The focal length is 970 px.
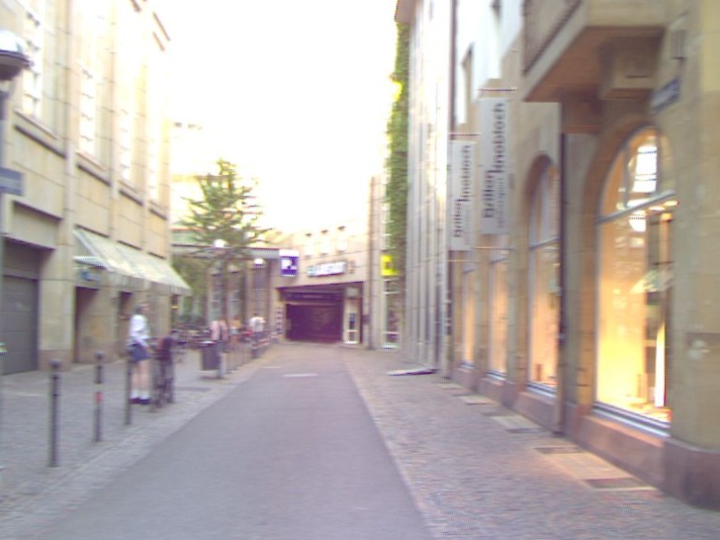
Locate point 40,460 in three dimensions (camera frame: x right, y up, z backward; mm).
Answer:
(-3236, -1850, -9682)

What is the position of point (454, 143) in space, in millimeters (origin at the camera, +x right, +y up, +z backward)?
(1906, 2463, -20041)

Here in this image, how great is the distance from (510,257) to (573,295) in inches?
160

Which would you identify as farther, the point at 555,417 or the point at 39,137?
the point at 39,137

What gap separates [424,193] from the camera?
29175mm

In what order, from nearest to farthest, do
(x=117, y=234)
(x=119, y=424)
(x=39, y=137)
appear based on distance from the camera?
1. (x=119, y=424)
2. (x=39, y=137)
3. (x=117, y=234)

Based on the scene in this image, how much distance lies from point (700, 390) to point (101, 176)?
987 inches

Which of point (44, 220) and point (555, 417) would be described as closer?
point (555, 417)

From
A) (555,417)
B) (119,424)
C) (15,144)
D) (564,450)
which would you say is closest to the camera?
(564,450)

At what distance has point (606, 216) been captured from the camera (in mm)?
11667

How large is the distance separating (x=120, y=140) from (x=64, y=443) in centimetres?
2431

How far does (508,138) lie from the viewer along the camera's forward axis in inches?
631

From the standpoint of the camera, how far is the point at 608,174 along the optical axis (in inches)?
457

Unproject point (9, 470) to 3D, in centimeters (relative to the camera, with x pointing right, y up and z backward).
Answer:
(-338, -185, -919)

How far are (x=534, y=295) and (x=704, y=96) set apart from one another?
7.92m

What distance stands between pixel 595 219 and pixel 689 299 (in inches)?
146

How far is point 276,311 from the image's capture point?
60.6 metres

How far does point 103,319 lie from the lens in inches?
1202

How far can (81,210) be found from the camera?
1092 inches

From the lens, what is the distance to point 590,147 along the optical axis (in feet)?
36.3

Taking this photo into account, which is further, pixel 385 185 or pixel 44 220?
pixel 385 185

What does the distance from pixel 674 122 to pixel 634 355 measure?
403 cm

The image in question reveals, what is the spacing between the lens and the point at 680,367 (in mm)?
8043
